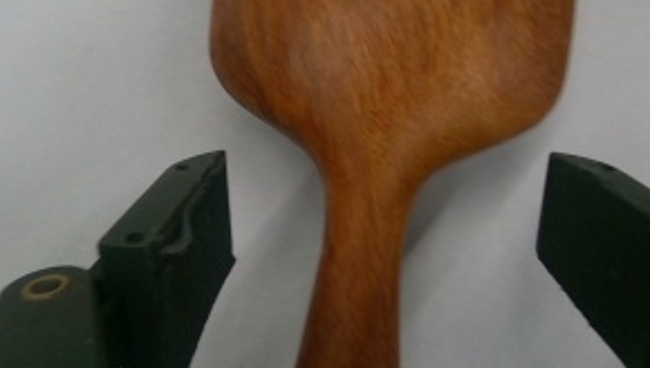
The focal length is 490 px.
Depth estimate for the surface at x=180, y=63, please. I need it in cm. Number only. 14.7
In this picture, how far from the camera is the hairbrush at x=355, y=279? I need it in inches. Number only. 3.1
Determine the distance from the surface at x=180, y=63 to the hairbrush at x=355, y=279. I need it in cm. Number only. 9.8
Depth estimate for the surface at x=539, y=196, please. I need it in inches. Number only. 5.4
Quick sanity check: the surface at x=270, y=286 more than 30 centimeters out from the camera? No.
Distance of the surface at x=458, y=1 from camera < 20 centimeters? Yes.
